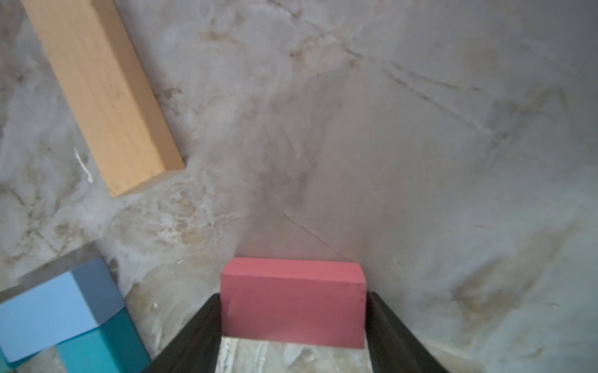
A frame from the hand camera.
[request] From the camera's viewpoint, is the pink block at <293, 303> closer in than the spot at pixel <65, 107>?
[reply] yes
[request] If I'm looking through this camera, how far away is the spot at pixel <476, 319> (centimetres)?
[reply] ~9.2 centimeters
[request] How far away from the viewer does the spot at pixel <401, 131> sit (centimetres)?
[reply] ~8.8 centimeters
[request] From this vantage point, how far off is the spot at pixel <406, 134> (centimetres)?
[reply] ~8.7 centimeters
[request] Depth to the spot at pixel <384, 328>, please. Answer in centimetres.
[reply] ~7.2 centimeters
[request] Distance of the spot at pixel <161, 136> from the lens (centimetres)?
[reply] ~9.3 centimeters
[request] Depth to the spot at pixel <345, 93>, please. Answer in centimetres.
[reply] ~8.9 centimeters
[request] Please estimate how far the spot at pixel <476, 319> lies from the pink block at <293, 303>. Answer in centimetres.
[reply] ~8.2 centimeters
